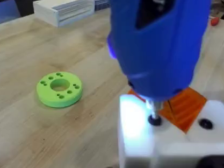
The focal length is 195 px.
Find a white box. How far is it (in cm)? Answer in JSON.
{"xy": [64, 7], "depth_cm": 63.9}
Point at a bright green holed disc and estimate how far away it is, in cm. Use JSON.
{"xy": [59, 88], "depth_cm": 40.1}
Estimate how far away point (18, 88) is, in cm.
39.5
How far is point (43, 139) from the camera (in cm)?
31.1
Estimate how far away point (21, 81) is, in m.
0.414
